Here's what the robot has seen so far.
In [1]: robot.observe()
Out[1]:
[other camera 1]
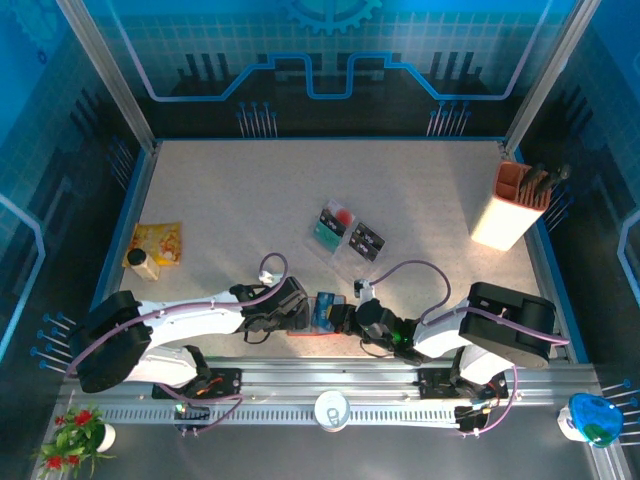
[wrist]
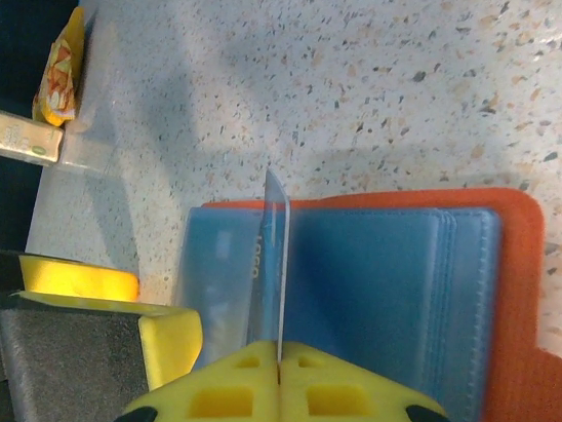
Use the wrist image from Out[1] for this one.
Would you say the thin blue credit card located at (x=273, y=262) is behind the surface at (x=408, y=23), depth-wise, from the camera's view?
Yes

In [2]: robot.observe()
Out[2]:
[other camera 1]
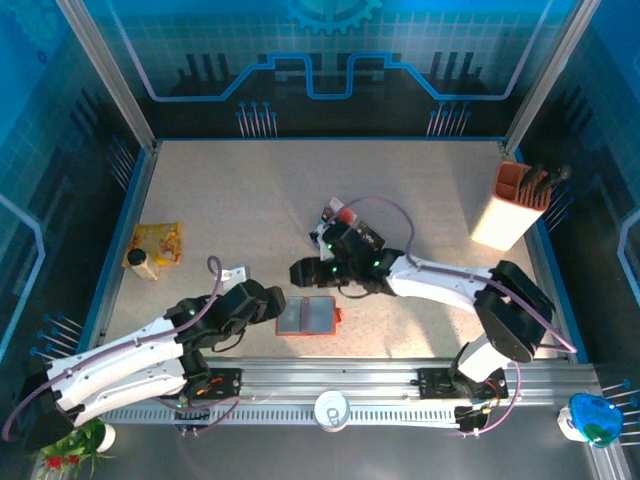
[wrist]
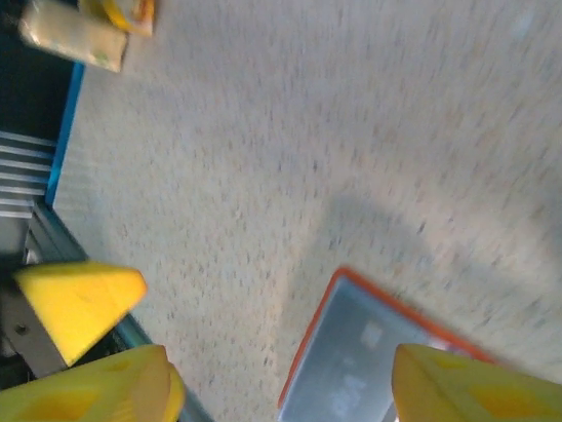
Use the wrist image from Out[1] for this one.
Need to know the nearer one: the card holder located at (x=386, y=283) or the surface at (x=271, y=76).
The closer one is the card holder located at (x=386, y=283).

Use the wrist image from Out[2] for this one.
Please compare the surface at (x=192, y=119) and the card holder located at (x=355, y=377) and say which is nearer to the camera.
That's the card holder located at (x=355, y=377).

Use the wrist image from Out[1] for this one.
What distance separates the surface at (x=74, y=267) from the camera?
Roughly 21 centimetres.

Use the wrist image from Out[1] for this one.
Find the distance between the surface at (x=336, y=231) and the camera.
Its depth is about 12 centimetres.

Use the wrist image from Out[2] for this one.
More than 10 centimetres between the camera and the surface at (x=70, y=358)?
Yes

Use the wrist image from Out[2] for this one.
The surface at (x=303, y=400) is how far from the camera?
Looks like 22 centimetres.

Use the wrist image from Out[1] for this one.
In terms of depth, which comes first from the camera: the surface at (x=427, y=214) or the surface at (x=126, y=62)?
the surface at (x=427, y=214)

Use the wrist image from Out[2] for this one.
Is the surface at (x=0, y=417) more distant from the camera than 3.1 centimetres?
Yes

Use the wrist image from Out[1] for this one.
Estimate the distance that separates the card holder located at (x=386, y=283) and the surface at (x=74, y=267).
I get 18 centimetres.

